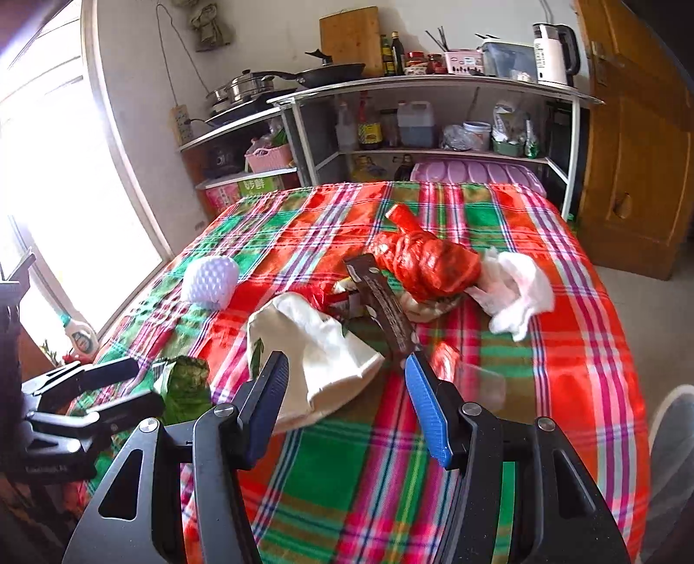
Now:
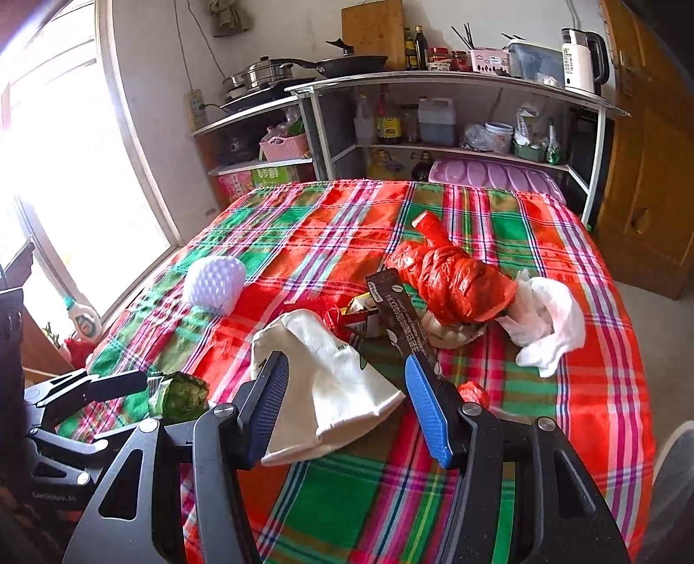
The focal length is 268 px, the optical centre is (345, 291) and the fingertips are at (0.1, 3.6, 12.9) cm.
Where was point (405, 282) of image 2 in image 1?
[383, 267]
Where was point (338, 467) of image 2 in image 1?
[330, 433]
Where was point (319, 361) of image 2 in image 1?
[306, 335]
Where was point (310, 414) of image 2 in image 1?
[301, 382]
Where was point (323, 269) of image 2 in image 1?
[309, 263]
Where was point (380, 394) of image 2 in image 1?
[362, 357]
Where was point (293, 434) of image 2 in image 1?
[287, 405]
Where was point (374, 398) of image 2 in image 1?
[357, 361]
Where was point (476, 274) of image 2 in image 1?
[442, 251]
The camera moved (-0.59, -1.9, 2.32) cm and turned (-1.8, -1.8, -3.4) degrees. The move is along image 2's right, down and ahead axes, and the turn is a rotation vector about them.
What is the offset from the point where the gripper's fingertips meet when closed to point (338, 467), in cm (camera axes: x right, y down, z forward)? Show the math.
In image 1: (330, 433)
Lens distortion: too large to triangulate
Depth ≈ 13.3 cm
Right of the camera ≈ -0.4 cm
Down from the camera ≈ 10.4 cm
From the fingertips = (right, down, depth) − fingertips = (-0.4, 10.4, 13.3) − (0.1, 3.6, 12.9) = (-0.5, 6.8, 0.4) cm
Would closing now pinch that exact spot? no
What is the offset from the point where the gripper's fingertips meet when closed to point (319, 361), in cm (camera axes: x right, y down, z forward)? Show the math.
In image 1: (306, 335)
Lens distortion: small
Corrected for the turn = (306, 335) rotated by (1.8, 1.8, 3.4) degrees = (312, 324)
Disparity in y = 324 − 361 = -37 px
Pixels from centre = 324 − 291 = 33 px
Depth = (focal length × move down − pixels from centre × move ahead) / disparity = (268 × (-1.9) − 33 × 2.32) / (-37) = (-509.2 − 76.56) / (-37) = -585.76 / (-37) = 15.8 cm
Right of the camera = (x − centre x) × depth / focal length = (319 − 345) × 15.8 / 268 = -1.5 cm
Down from the camera = (y − centre y) × depth / focal length = (361 − 291) × 15.8 / 268 = 4.1 cm
From the fingertips = (right, down, depth) − fingertips = (-1.5, 4.1, 15.8) − (0.1, 3.6, 12.9) = (-1.6, 0.5, 2.9) cm
Would closing now pinch that exact spot? no
